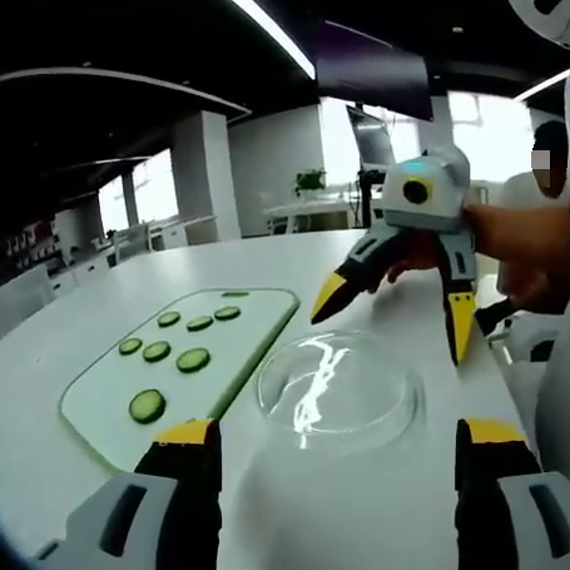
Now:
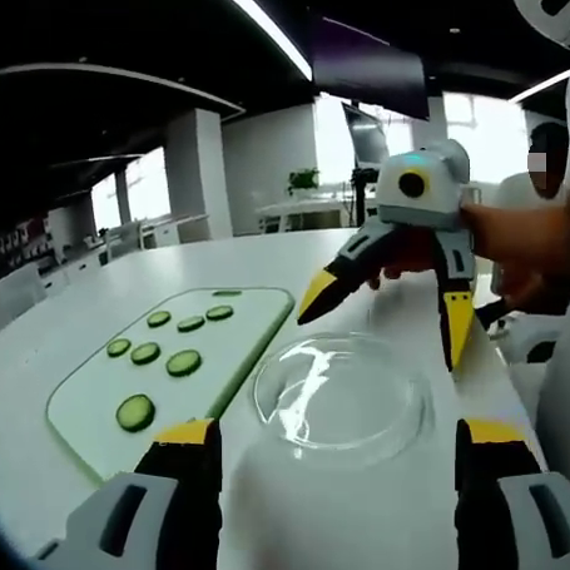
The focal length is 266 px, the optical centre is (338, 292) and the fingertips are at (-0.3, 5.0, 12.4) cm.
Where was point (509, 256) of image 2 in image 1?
[512, 255]
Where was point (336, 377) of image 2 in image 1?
[336, 372]
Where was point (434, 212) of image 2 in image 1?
[436, 216]
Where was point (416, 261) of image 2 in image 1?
[421, 260]
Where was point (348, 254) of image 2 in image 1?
[357, 257]
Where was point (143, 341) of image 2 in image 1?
[154, 340]
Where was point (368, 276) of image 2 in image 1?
[376, 277]
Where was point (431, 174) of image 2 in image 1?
[434, 181]
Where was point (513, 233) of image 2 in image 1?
[515, 233]
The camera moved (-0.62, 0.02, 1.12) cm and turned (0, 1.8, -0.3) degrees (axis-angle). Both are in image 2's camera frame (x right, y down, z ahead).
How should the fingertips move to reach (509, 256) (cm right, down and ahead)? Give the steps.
Match in image 1: (512, 255)
Lens distortion: too large to triangulate
Estimated depth: about 25.9 cm
Right of the camera: about 19.8 cm
Down from the camera: about -4.2 cm
Offset = (right, down, depth) - fingertips = (19.8, -4.2, 25.9) - (-0.3, 5.0, 12.4) = (20.1, -9.2, 13.5) cm
Is that point where the fingertips would close? no
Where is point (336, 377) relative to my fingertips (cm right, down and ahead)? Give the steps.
Match in image 1: (336, 372)
Lens distortion: small
Without the rotation = (336, 372) rotated by (0, -1.8, 0.3) degrees = (327, 372)
Shift in x = 327 - 336 = -9 px, too small to triangulate
Estimated depth: about 17.9 cm
Right of the camera: about -0.2 cm
Down from the camera: about 5.9 cm
Offset = (right, down, depth) - fingertips = (-0.2, 5.9, 17.9) - (-0.3, 5.0, 12.4) = (0.1, 0.9, 5.5) cm
Is that point where the fingertips would close? no
